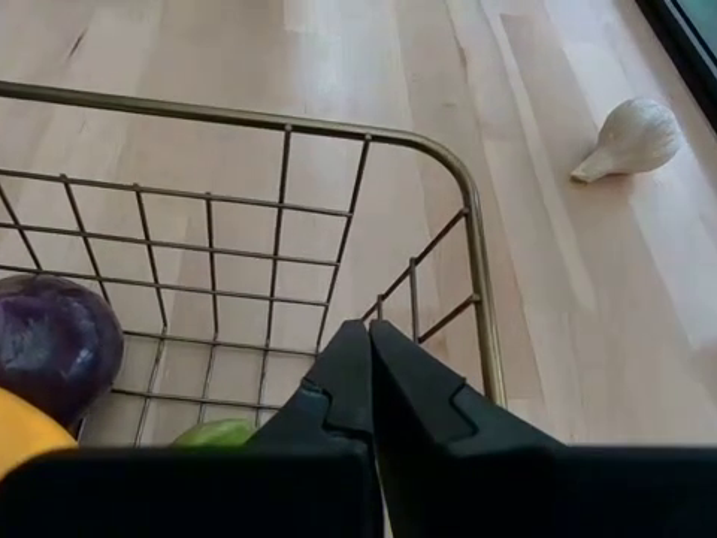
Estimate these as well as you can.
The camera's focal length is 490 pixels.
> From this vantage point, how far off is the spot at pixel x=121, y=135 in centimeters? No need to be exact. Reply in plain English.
The depth is 29 cm.
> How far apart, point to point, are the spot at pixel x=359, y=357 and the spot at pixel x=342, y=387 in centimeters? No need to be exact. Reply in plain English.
Just about 1 cm.
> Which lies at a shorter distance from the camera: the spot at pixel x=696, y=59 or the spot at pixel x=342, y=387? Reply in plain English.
The closer one is the spot at pixel x=342, y=387.
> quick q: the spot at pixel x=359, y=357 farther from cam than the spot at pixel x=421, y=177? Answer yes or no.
no
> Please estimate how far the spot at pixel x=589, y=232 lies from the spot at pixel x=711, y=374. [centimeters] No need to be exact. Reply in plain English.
Roughly 10 cm.
